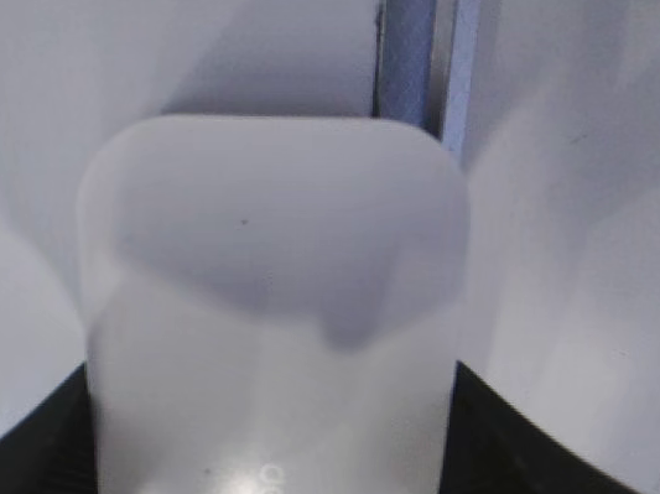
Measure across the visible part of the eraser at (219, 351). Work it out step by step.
True size ≈ 6.4 cm
Edge pixels: (88, 351), (455, 351)
Size in the image = 455 - 88 = 367 px
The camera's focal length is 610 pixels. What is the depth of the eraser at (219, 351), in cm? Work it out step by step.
Depth = focal length · true size / size in the image = 610 · 6.4 / 367 = 10.6 cm
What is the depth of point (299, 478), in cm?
11.2
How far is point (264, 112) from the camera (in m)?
0.121
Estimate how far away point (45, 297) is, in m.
0.129
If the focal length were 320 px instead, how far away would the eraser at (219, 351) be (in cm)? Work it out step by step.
Depth = focal length · true size / size in the image = 320 · 6.4 / 367 = 5.6 cm
